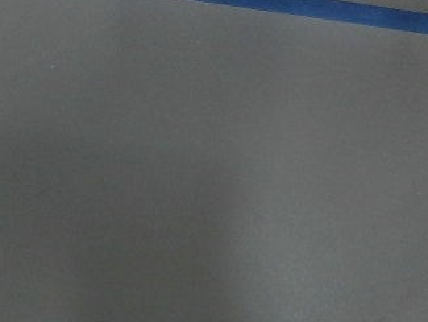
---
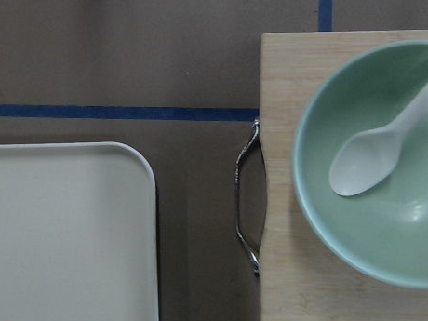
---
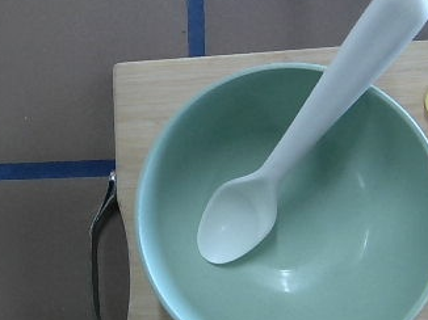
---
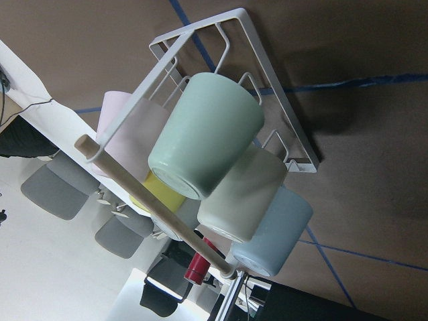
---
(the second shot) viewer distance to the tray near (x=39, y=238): 359 mm
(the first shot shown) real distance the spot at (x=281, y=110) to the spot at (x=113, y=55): 87 mm
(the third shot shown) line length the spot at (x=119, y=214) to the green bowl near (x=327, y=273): 125 mm
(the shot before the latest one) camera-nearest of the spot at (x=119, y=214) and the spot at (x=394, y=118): the spot at (x=394, y=118)
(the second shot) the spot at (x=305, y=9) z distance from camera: 321 mm
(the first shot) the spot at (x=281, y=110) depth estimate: 299 mm
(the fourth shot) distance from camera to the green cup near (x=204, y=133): 230 mm
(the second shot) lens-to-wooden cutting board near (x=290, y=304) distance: 317 mm
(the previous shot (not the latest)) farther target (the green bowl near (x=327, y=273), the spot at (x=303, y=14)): the spot at (x=303, y=14)
